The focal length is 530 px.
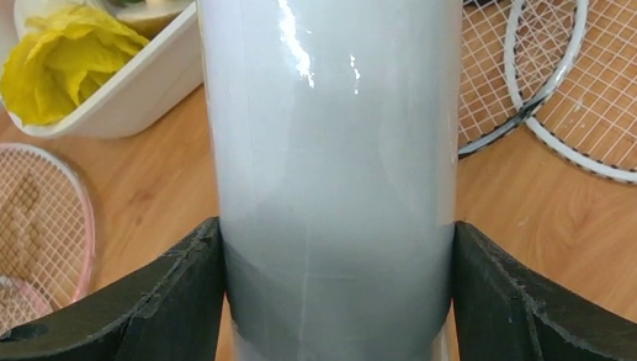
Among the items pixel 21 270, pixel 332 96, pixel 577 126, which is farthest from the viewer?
pixel 21 270

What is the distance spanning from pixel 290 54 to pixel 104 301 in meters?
0.05

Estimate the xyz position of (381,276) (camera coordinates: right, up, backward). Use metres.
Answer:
(0.013, -0.020, -0.111)

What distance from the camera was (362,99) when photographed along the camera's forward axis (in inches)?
3.86

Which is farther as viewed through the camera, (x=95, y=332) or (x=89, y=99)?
(x=89, y=99)

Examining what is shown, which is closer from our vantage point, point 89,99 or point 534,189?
point 534,189

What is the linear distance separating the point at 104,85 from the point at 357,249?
333 mm

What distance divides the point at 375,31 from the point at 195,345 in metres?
0.07

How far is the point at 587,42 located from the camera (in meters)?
0.32

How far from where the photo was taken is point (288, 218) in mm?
108

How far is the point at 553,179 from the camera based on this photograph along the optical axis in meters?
0.31

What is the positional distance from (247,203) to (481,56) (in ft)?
0.93

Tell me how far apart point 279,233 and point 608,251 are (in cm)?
24.7

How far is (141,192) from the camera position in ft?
1.50

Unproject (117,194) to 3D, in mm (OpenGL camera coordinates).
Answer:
(-172, -11, -467)

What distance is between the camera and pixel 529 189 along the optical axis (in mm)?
316

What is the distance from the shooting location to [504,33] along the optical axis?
0.35 meters

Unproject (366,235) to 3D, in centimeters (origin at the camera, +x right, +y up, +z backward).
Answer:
(1.0, -1.1, -10.7)

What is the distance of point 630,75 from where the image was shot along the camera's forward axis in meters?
0.31

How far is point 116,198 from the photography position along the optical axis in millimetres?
466

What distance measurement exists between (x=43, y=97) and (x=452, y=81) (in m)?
0.37

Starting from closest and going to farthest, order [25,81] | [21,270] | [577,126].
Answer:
[577,126], [25,81], [21,270]

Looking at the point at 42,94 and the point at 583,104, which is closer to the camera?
the point at 583,104
